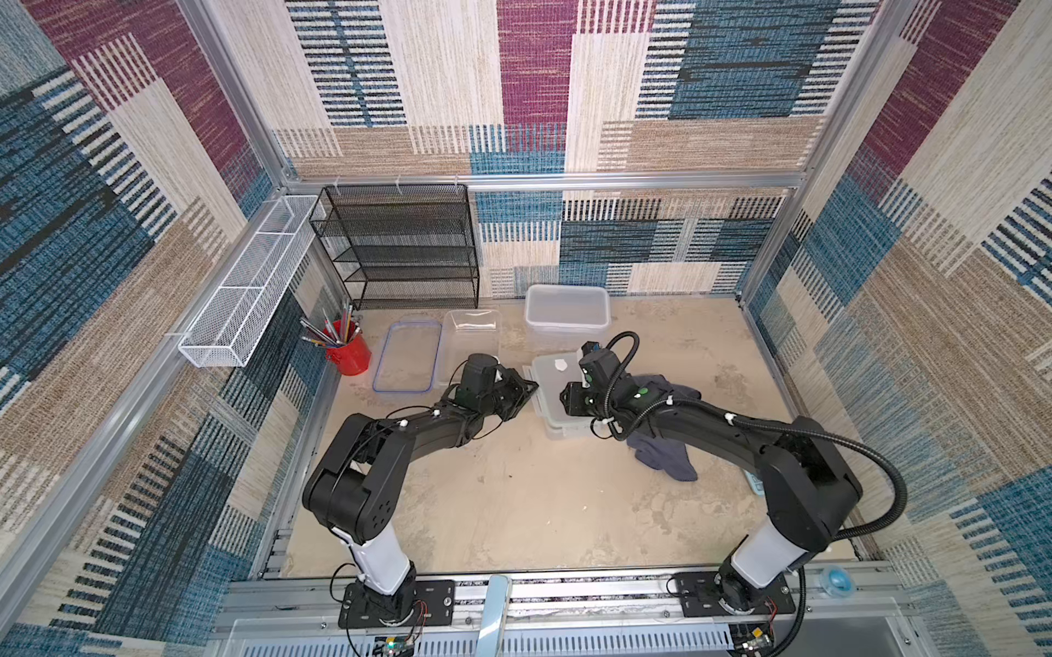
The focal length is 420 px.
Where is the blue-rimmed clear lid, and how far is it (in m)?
(406, 364), 1.115 m
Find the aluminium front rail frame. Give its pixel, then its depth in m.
(585, 612), 0.742 m
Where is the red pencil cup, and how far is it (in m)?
(352, 358), 1.030 m
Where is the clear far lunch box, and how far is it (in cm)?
(559, 316), 105.1 cm
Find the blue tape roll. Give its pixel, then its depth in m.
(838, 583), 0.763 m
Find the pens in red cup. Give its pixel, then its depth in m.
(348, 325), 1.030 m
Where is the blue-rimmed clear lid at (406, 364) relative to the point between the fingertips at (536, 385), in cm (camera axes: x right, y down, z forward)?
-34.6, -3.8, 17.9
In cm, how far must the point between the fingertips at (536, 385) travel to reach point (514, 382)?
10.8
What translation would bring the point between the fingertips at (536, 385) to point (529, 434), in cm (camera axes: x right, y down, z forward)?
-1.6, 11.8, 3.2
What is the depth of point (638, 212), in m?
1.053
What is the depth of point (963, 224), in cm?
62.7
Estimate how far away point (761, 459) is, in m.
0.483
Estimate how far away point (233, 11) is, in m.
0.711
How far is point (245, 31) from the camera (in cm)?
73.6
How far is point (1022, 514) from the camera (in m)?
0.566
